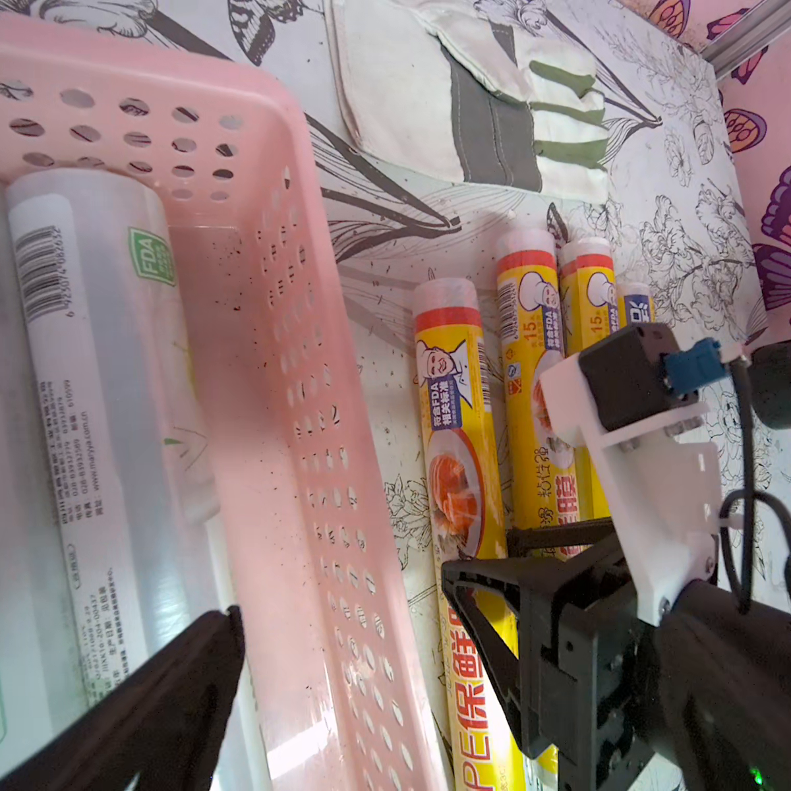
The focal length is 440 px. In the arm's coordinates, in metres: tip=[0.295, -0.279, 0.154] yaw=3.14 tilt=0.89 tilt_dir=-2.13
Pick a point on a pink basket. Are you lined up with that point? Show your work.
Pink basket: at (277, 287)
Where the gripper would land, going straight down: (288, 570)
Offset right in the image ≈ -0.023 m
Offset up in the image ≈ 0.115 m
Image right, in the arm's axes = (cos(yaw), sin(yaw)) = (cos(3.14), sin(3.14)) = (-1.000, 0.002)
Image up, in the arm's axes = (-sin(yaw), cos(yaw)) = (-0.002, -1.000)
Move = offset right * image right + offset up * image up = -0.023 * (-1.000, 0.002) + 0.115 * (-0.002, -1.000) = (0.023, -0.115) m
Target = tip + move = (0.295, -0.279) + (0.023, -0.115) = (0.318, -0.394) m
Length of the move = sqrt(0.023^2 + (-0.115)^2) = 0.117 m
Lined up (within 0.02 m)? 0.117 >= 0.02, so no
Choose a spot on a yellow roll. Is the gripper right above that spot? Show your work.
Yellow roll: at (458, 445)
Where the gripper would land, going straight down: (288, 570)
Offset right in the image ≈ 0.075 m
Offset up in the image ≈ 0.056 m
Image right, in the arm's axes = (cos(yaw), sin(yaw)) = (cos(3.14), sin(3.14)) = (-1.000, 0.002)
Image up, in the arm's axes = (-sin(yaw), cos(yaw)) = (-0.002, -1.000)
Move = offset right * image right + offset up * image up = 0.075 * (-1.000, 0.002) + 0.056 * (-0.002, -1.000) = (-0.075, -0.056) m
Target = tip + move = (0.295, -0.279) + (-0.075, -0.056) = (0.220, -0.335) m
Length of the move = sqrt((-0.075)^2 + (-0.056)^2) = 0.094 m
Lined up (within 0.02 m)? 0.094 >= 0.02, so no
